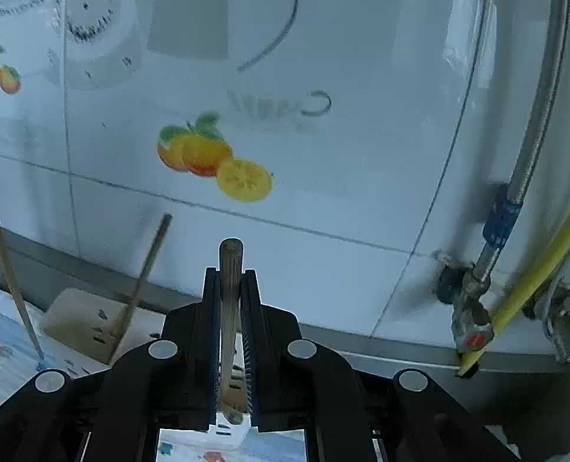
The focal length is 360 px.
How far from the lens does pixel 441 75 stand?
226 mm

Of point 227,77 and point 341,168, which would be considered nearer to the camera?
point 227,77

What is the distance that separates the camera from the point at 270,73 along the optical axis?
0.241m

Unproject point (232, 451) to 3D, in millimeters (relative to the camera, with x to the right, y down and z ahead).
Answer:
(-45, 236, 331)

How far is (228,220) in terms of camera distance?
31.0 centimetres

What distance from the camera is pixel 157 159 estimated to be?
0.288 metres

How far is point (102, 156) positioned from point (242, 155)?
0.434 ft

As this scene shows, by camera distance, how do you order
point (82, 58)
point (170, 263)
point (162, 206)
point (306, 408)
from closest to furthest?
point (306, 408)
point (82, 58)
point (162, 206)
point (170, 263)

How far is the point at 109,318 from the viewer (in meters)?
0.299

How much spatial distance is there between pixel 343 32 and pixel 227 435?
1.147 ft

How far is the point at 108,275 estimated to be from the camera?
1.183 feet

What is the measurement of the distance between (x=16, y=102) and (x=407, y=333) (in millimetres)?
464

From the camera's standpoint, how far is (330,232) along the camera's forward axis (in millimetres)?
304

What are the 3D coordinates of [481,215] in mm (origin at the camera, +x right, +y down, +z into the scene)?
(169, -8, 278)

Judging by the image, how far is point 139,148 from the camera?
0.932 ft

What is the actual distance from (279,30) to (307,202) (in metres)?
0.134

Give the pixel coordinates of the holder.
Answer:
(85, 321)

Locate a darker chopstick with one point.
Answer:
(230,259)

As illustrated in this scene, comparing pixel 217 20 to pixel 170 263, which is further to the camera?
pixel 170 263
